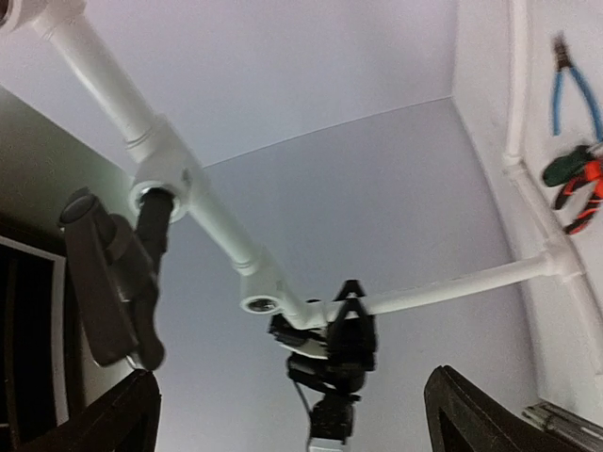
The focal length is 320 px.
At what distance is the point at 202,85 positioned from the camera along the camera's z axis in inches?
24.43

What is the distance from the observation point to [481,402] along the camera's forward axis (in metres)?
0.065

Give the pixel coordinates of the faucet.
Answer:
[105, 282]

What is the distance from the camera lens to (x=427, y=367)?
0.560 meters

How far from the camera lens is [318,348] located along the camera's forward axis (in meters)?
0.420

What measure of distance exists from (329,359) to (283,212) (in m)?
0.429

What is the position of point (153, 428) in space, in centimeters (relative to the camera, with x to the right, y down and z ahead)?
(-4.7, 6.8, 8.7)

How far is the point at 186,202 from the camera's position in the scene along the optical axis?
0.197 metres

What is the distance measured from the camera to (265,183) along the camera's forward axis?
2.679 ft

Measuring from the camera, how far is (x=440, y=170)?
672mm

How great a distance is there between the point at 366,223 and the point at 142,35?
59.3 cm

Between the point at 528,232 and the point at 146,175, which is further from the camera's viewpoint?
the point at 528,232

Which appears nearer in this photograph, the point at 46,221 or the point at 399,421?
the point at 399,421

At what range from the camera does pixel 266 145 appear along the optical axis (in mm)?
850

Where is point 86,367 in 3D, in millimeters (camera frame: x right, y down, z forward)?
(-1018, 689, 1253)

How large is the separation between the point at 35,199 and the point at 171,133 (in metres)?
1.285

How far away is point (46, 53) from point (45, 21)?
0.529 metres

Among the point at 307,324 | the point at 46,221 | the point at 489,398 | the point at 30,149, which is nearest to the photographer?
the point at 489,398
